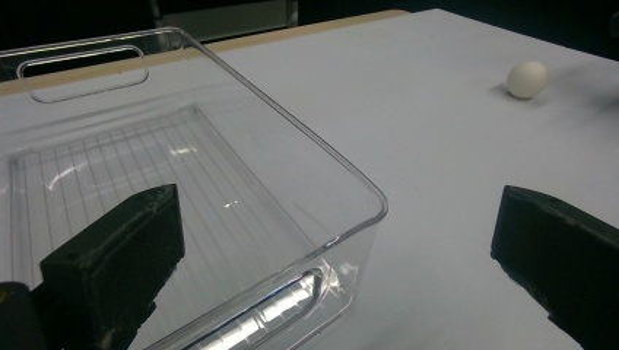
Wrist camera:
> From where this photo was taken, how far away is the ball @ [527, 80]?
0.35 meters
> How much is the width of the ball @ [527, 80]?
0.04 meters
